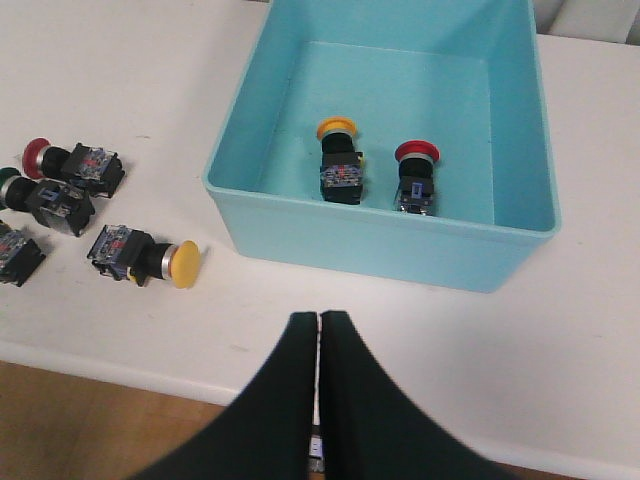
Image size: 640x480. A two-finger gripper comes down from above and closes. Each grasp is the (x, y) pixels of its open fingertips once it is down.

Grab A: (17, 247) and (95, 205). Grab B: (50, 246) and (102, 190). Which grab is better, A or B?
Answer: B

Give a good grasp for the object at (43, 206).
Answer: [[44, 248], [93, 183]]

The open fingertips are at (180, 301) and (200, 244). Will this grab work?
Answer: No

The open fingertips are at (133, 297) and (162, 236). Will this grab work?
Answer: Yes

